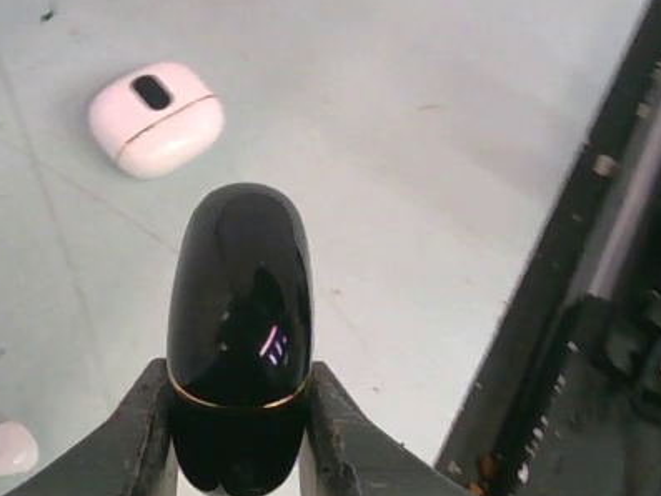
[INFO] camera proximity the glossy black charging case at column 238, row 325 vs the pale pink closed case at column 155, row 117: the glossy black charging case
[INFO] more distant: the surface at column 268, row 275 or the surface at column 483, row 54: the surface at column 483, row 54
[INFO] the surface at column 540, row 430 distance from viewpoint: 32 centimeters
[INFO] the surface at column 134, row 370 observed depth: 27 centimeters
[INFO] lens-to-surface at column 498, row 198 distance: 37 centimeters
[INFO] camera range to the surface at column 546, row 275: 36 centimeters
[INFO] the surface at column 432, row 401 depth (from camera): 31 centimeters
